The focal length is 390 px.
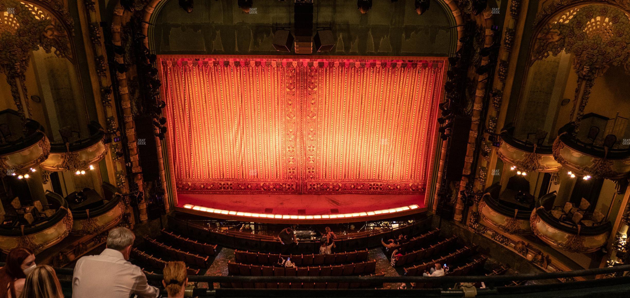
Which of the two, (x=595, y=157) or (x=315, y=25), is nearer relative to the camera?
(x=595, y=157)

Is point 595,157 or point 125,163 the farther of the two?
point 125,163

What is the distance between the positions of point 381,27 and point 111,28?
22.1 feet

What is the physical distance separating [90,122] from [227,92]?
3769 millimetres

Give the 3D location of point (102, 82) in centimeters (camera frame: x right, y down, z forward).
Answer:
(-523, -163, 950)

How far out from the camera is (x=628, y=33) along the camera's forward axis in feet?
25.0

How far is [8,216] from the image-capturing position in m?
8.80

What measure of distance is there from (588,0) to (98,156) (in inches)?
448

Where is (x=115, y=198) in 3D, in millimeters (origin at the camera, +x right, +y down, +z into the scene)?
(-5162, 1275, 9977)

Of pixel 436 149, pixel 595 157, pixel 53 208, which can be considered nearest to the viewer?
pixel 595 157

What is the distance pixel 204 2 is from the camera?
396 inches

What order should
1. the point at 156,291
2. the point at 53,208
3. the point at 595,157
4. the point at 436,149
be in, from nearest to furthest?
the point at 156,291, the point at 595,157, the point at 53,208, the point at 436,149

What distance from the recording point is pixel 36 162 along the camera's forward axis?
8023 millimetres

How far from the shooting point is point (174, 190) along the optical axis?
39.5 ft

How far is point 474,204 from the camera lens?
1096cm

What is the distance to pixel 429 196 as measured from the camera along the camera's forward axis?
12133 millimetres

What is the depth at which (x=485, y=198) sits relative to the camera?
32.5 ft

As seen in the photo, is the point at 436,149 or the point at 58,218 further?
the point at 436,149

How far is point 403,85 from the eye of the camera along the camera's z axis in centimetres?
1167

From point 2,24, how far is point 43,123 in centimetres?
257

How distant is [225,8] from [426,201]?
8224 mm

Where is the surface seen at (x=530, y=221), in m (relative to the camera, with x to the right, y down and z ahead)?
(5.02, 1.69, 8.98)

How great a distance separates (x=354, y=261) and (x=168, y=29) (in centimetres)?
792
